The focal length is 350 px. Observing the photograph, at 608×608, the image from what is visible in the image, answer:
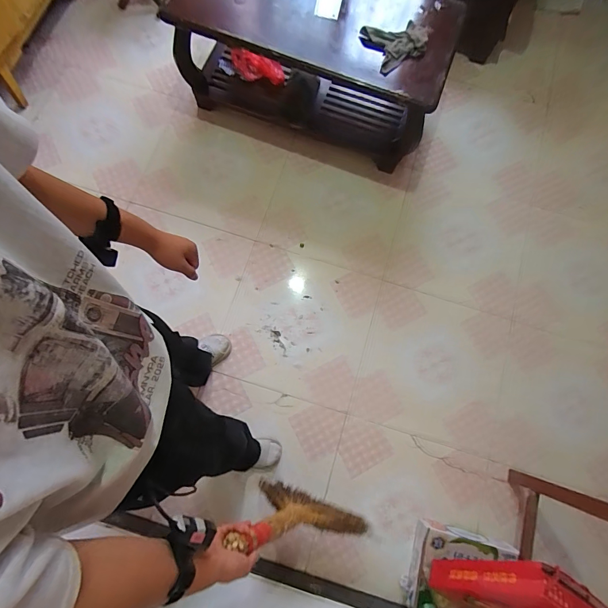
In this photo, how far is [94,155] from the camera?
1551 millimetres

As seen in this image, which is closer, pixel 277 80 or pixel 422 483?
pixel 422 483

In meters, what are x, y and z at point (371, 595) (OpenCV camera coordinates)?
(0.234, 1.010, 1.203)

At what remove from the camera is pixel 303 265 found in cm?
153.1

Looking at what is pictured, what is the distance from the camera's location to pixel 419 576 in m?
1.196

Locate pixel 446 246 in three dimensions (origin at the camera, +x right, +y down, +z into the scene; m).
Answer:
(0.668, -0.271, 1.627)

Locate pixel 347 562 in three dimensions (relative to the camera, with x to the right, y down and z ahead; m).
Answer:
(0.158, 0.932, 1.248)

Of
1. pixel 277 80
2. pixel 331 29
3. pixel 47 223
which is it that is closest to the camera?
pixel 47 223

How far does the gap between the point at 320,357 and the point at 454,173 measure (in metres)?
1.115

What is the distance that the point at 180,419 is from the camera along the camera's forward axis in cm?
60.9

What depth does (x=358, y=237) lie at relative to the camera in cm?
159.8

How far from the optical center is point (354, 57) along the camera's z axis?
1284mm

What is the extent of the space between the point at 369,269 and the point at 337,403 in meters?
0.598

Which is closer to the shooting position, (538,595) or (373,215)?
(538,595)

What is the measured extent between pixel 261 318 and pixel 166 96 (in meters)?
1.170

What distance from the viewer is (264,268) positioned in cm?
152.1

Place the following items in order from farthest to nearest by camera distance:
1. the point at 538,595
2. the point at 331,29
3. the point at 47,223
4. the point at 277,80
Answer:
the point at 277,80, the point at 331,29, the point at 538,595, the point at 47,223

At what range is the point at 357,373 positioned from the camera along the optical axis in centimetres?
145.6

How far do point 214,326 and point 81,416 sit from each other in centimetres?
108.6

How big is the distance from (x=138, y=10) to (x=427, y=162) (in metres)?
1.653

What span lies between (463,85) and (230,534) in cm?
211.6

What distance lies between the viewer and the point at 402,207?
1648mm

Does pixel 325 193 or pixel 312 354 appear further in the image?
pixel 325 193
